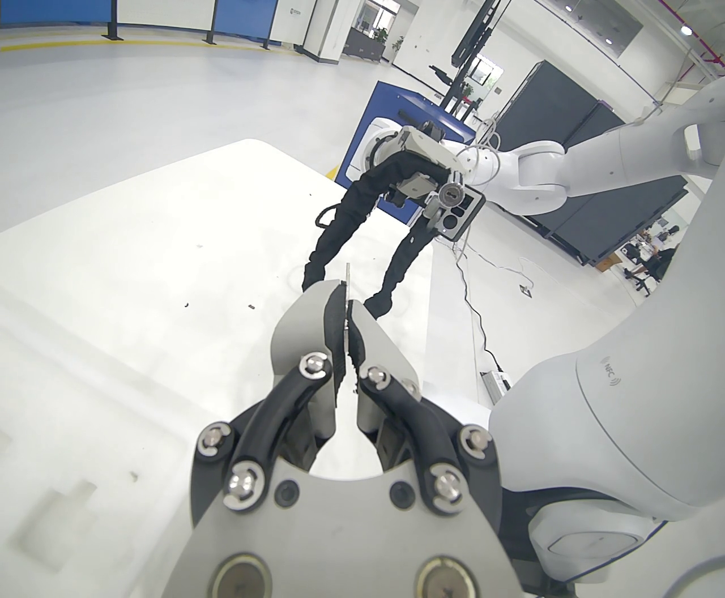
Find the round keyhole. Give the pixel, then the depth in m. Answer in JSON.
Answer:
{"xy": [451, 194], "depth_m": 0.210}

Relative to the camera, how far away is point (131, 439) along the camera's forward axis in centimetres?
24.0

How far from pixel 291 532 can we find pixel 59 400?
0.320m

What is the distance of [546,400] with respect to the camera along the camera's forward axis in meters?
0.364

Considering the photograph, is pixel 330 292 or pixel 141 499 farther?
pixel 141 499

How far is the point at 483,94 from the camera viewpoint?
16.011 feet

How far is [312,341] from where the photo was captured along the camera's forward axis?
0.102 meters

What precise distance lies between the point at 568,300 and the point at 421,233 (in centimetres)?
347.9

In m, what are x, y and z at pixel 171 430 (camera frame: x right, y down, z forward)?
(-0.172, 0.125, 0.258)

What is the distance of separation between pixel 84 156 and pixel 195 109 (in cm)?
106.2

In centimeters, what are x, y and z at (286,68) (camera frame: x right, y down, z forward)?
(-83.9, -327.9, 362.7)

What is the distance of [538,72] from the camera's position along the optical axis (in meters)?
2.726

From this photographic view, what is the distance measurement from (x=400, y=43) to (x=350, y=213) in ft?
24.450

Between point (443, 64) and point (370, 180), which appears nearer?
point (370, 180)

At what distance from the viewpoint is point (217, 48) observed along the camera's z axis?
3.090 m

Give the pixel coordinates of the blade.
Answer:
(347, 276)

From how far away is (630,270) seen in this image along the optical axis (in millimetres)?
4789

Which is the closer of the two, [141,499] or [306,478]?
[306,478]

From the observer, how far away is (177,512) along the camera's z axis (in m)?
0.221
